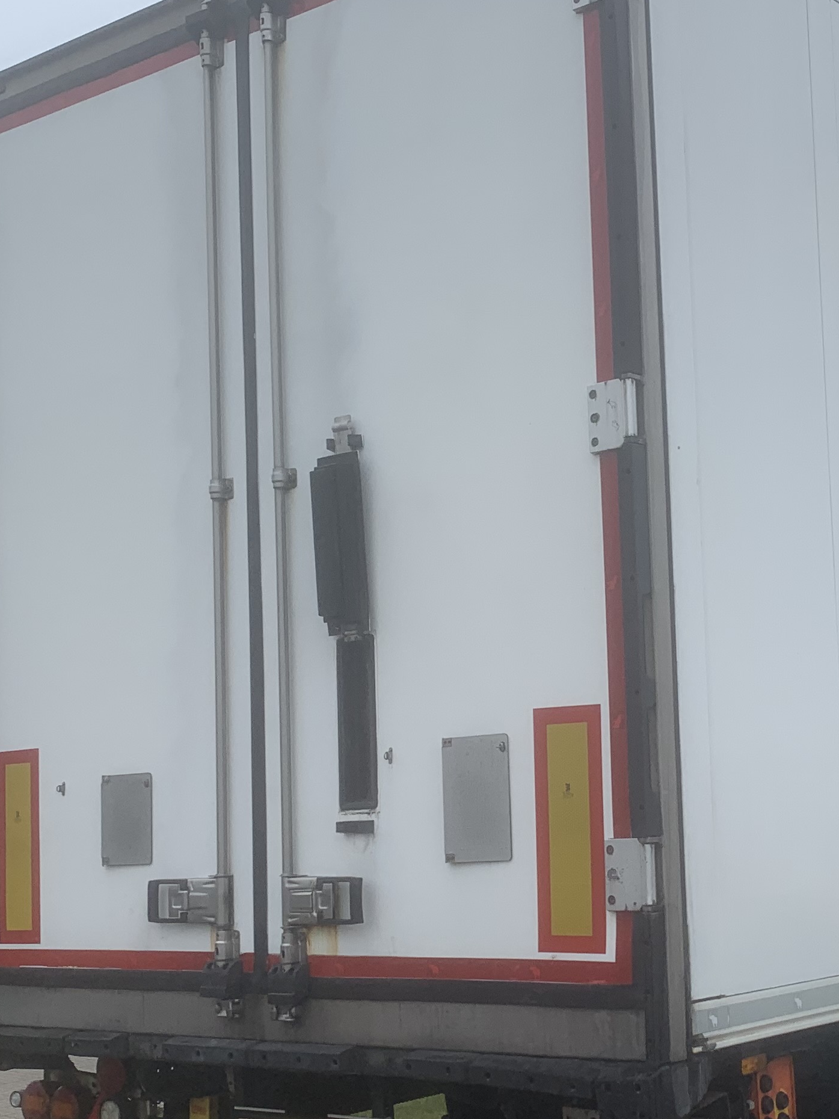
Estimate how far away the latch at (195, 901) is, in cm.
490.0
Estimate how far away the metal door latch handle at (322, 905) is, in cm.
456.2
